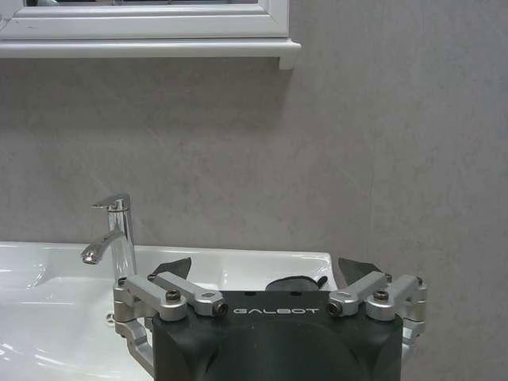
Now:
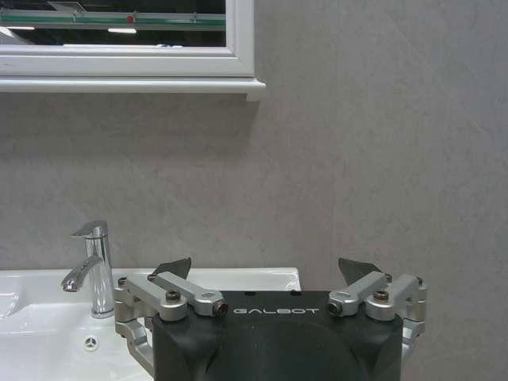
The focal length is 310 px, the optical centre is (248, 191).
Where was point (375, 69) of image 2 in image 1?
[428, 31]
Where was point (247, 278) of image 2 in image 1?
[274, 261]
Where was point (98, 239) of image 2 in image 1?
[121, 212]
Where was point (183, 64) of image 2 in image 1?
[211, 23]
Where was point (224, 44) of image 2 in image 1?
[255, 2]
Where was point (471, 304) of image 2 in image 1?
out of view
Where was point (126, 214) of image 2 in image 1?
[150, 189]
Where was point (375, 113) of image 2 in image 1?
[424, 83]
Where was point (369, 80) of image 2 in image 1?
[420, 44]
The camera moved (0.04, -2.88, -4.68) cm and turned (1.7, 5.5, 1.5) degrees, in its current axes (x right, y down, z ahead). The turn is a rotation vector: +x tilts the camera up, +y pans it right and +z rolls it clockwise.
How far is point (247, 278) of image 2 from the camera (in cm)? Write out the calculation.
Same point in image 1: (274, 261)
Lens distortion: small
With the camera's turn undone = (274, 261) rotated by (-1.7, -5.5, -1.5) degrees = (246, 270)
Shift in y = 270 − 278 = -8 px, too small to triangulate
Depth ≈ 66.7 cm
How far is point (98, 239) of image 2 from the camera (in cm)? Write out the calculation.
Same point in image 1: (121, 212)
Lens distortion: small
With the camera's turn undone = (121, 212) rotated by (-1.7, -5.5, -1.5) degrees = (85, 226)
Shift in x = 85 − 98 = -13 px
Pixels from centre = 85 − 248 = -163 px
Depth = (focal length × move right − pixels from centre × move ahead) ÷ shift = (310 × 0.04 − (-163) × (-4.68)) ÷ (-13) = (12.4 − 762.84) ÷ (-13) = -750.44 ÷ (-13) = 57.7 cm
